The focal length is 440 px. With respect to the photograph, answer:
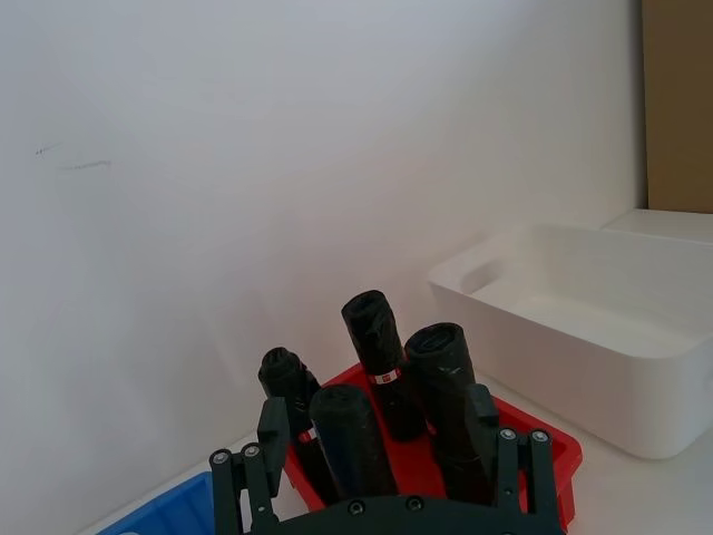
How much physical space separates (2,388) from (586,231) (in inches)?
25.27

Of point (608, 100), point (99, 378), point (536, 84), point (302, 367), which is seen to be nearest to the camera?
point (302, 367)

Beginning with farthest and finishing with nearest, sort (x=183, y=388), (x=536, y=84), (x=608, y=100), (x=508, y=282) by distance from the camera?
(x=608, y=100)
(x=536, y=84)
(x=508, y=282)
(x=183, y=388)

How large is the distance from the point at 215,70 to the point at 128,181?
5.65 inches

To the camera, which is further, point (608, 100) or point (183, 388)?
point (608, 100)

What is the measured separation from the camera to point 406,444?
448 mm

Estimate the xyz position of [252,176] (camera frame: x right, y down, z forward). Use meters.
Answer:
(-0.118, -0.094, 0.488)

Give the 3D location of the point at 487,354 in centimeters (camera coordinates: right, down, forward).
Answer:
(14.3, 10.4, 48.7)

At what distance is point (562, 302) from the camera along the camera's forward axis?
0.596m

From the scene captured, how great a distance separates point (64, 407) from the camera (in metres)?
0.435

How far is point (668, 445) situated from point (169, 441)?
484 mm

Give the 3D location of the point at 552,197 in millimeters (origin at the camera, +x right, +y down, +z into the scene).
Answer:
(321, -106, 727)

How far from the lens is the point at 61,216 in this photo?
1.341ft

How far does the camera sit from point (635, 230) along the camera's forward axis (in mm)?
750

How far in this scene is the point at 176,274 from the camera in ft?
1.532

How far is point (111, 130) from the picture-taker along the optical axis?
417mm

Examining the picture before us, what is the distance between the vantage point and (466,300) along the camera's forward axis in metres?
0.469

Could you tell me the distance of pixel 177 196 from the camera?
1.492 ft

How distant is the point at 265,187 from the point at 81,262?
0.198m

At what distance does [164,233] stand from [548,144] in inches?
22.99

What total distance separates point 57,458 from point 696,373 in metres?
0.575

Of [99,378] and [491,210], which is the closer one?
[99,378]
